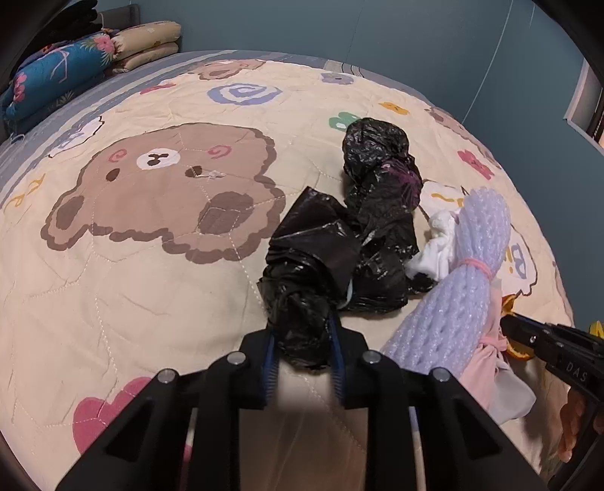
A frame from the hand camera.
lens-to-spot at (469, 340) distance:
81 millimeters.
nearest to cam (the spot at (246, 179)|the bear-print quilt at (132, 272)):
The bear-print quilt at (132, 272).
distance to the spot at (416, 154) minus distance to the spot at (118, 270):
142 millimeters.
